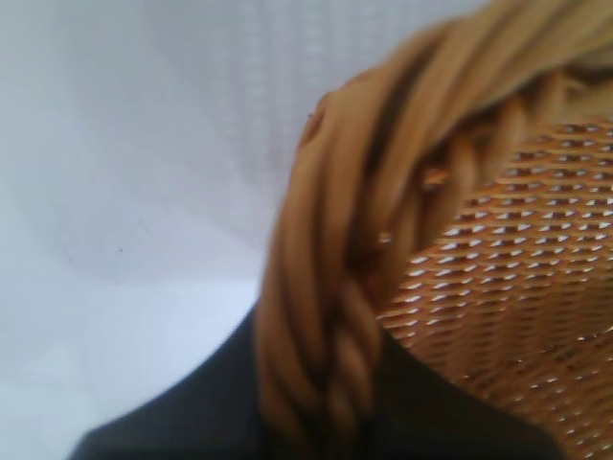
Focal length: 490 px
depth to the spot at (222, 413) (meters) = 0.064
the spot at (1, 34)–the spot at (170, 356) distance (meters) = 0.143
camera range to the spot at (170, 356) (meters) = 0.227
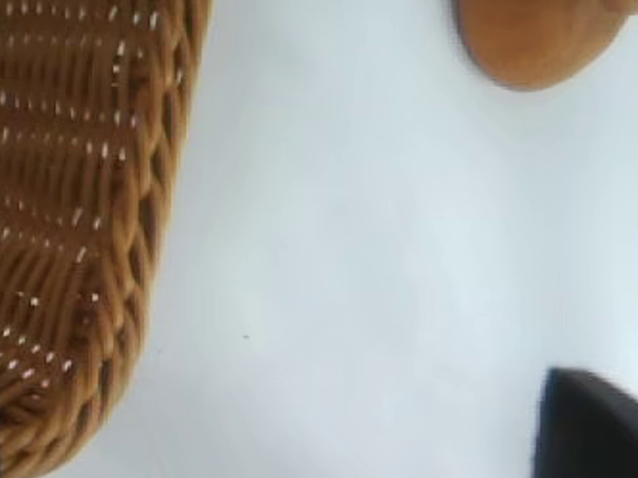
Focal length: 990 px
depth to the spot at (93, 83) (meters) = 0.226
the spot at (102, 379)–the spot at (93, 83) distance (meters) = 0.068
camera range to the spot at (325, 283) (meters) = 0.403
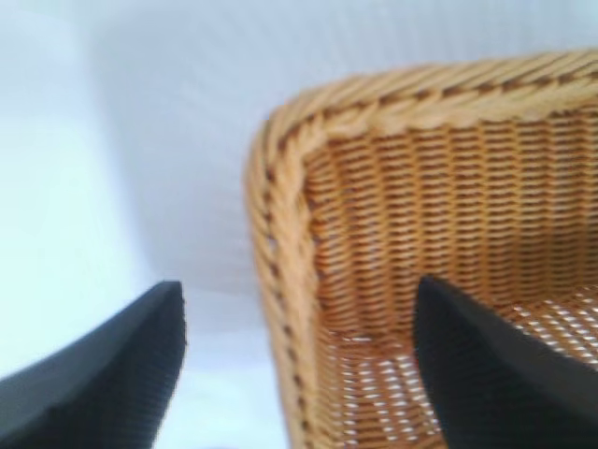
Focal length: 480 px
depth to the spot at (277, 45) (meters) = 0.253
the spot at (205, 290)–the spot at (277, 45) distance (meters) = 0.142
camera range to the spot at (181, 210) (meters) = 0.266
